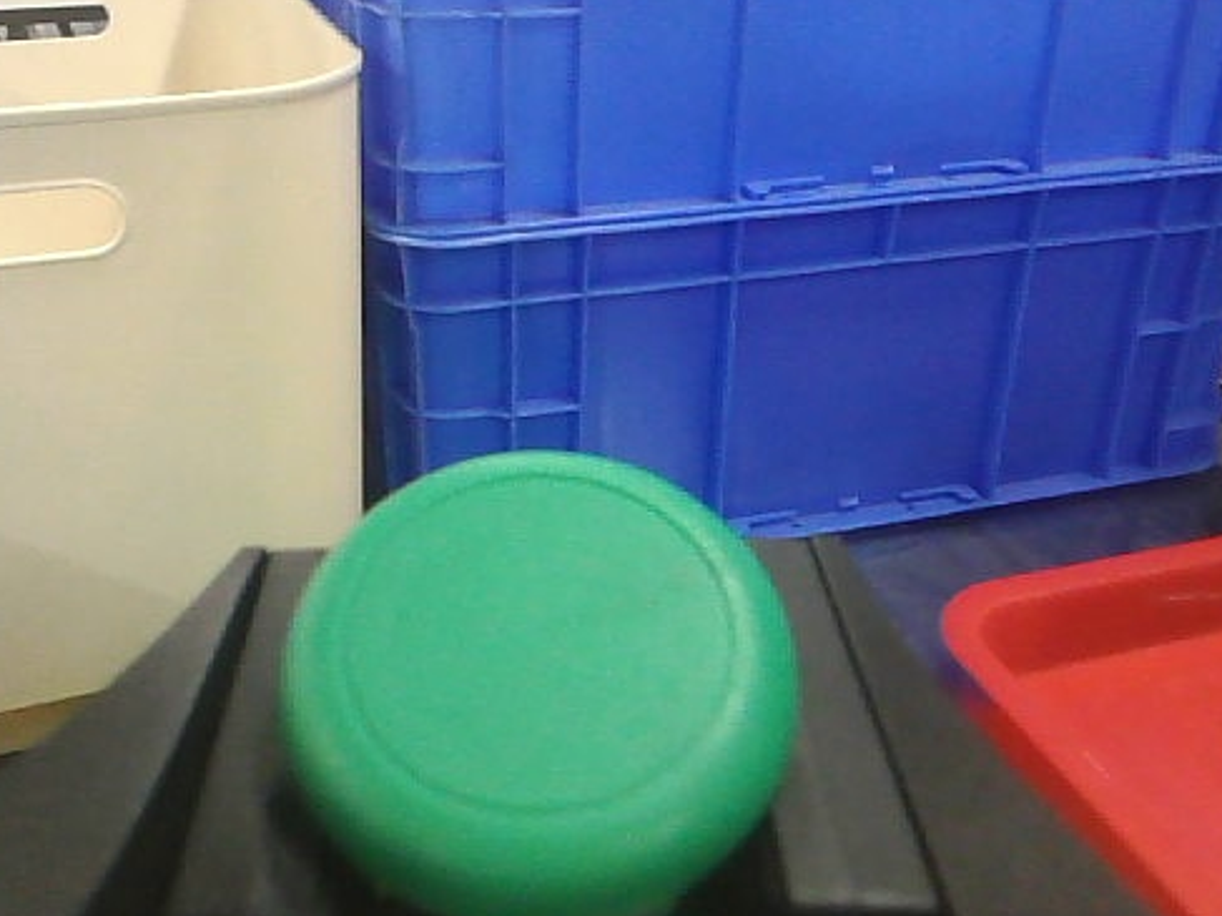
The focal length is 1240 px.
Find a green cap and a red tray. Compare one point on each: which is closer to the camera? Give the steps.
Green cap: at (543, 656), depth ≈ 8.7 cm
Red tray: at (1178, 691), depth ≈ 47.3 cm
Depths: 8.7 < 47.3
Answer: green cap
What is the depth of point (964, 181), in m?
0.513
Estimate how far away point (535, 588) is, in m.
0.091
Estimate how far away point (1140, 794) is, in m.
0.426
